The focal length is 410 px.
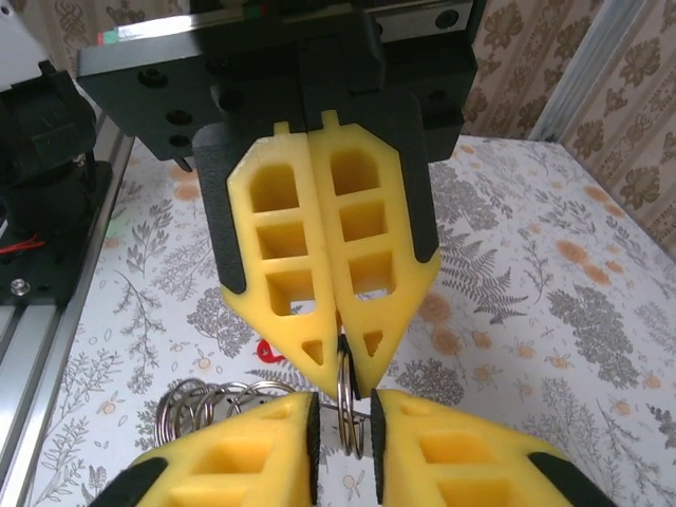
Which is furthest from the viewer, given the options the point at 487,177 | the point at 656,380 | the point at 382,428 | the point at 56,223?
the point at 487,177

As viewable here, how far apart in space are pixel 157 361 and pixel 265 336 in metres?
0.28

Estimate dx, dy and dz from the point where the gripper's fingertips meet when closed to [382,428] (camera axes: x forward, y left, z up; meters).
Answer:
(-0.020, -0.006, 0.004)

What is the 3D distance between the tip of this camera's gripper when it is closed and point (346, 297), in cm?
2.6

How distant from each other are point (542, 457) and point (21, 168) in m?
0.37

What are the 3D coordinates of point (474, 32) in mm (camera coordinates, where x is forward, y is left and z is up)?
(115, -38, 62)

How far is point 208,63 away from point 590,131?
2.697ft

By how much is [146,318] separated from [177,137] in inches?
10.72

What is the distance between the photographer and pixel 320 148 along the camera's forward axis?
0.09m

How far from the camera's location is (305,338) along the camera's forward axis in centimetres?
9.4

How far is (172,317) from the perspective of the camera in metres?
0.36

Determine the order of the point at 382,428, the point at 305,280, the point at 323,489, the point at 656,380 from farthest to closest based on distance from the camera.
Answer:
1. the point at 656,380
2. the point at 323,489
3. the point at 305,280
4. the point at 382,428

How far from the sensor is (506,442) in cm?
6.6

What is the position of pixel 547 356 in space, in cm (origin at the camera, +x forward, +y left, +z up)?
(40.2, -20.3, -10.1)

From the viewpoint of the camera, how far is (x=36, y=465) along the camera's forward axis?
10.43 inches

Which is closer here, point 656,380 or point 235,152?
point 235,152

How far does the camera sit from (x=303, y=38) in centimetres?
9.3

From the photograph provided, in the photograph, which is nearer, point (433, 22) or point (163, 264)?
point (433, 22)

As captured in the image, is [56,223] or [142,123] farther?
[56,223]

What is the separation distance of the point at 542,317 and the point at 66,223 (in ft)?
1.59

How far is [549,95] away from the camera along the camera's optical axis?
77.1cm

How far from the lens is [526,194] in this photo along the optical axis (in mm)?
606

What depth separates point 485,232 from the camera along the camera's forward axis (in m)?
0.52

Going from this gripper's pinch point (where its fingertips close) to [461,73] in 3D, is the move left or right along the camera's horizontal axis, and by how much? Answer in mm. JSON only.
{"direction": "right", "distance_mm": 33}

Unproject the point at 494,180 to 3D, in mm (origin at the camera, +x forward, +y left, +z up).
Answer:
(619, -231, 110)

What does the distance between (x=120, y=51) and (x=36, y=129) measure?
0.911 feet

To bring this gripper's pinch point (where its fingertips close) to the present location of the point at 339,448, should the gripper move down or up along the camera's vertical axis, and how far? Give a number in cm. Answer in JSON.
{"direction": "down", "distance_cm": 11.0}
